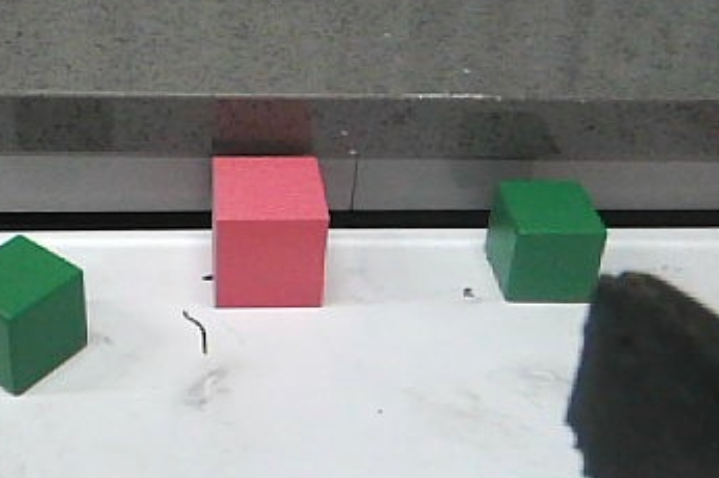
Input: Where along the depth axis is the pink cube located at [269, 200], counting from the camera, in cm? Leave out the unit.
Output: 54
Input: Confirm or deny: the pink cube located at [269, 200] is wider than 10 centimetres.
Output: nope
